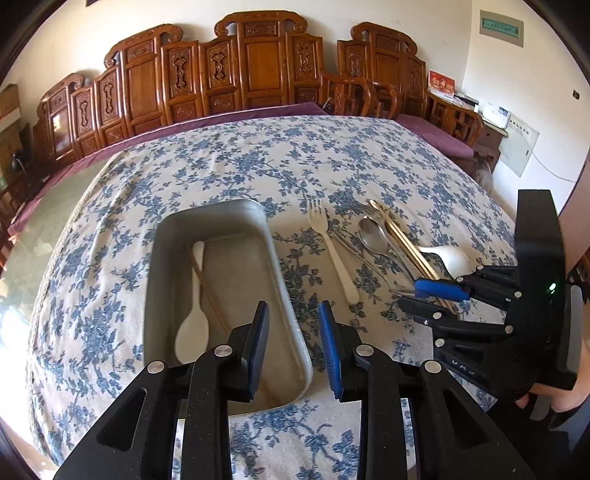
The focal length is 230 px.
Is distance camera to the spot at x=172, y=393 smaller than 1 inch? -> no
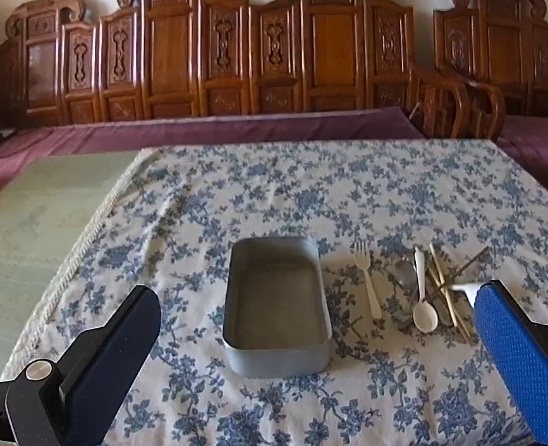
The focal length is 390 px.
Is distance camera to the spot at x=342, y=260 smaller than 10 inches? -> no
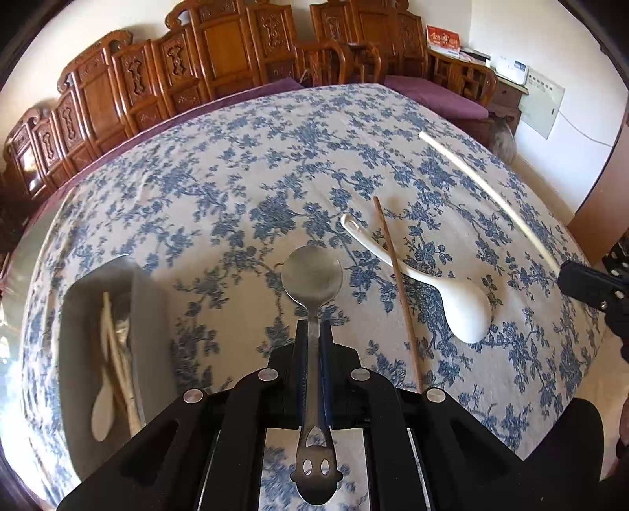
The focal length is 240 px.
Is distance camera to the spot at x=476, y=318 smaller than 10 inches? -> yes
